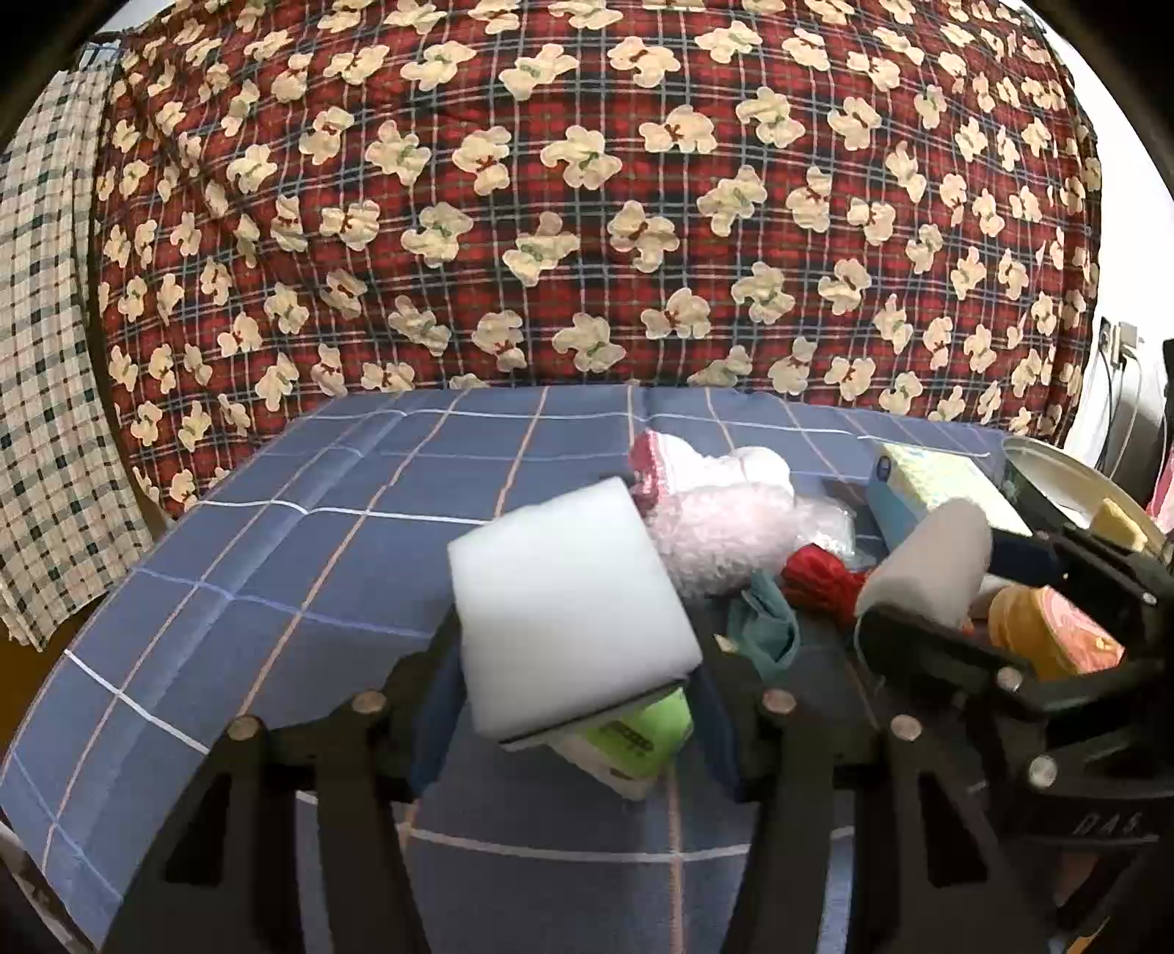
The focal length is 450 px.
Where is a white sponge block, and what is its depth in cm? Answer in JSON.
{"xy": [577, 627], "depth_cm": 9.8}
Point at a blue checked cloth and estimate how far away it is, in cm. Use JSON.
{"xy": [287, 594], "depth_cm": 20.6}
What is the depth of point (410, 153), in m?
0.331
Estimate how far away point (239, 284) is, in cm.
42.6
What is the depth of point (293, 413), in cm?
52.7
